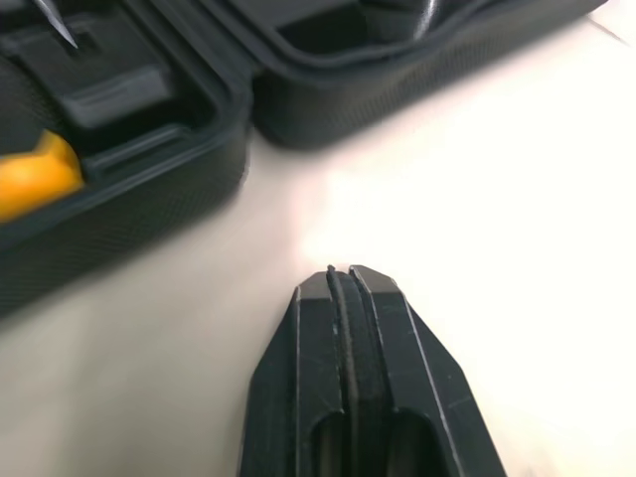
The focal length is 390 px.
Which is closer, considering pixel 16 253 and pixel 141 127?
pixel 16 253

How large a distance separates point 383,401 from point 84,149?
95 millimetres

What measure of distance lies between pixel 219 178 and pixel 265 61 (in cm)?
3.3

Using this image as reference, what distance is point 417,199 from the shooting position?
11.9 centimetres

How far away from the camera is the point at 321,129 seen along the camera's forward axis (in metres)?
0.109

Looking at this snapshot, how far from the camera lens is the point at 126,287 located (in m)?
0.094

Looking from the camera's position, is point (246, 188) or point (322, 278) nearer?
point (322, 278)

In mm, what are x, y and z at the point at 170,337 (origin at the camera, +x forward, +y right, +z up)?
(90, -34, -23)

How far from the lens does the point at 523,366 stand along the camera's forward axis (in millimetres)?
96

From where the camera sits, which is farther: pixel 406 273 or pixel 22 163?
pixel 406 273

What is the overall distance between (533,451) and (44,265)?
0.361ft

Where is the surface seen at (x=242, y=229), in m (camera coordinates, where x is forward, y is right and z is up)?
(0.106, -0.020, 0.003)

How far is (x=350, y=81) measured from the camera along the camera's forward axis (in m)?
0.097

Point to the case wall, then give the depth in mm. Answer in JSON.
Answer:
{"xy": [130, 209], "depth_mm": 81}

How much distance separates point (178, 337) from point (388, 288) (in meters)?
0.049

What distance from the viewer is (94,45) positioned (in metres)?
0.112

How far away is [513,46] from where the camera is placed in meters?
0.146

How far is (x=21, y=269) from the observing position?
7.4 centimetres
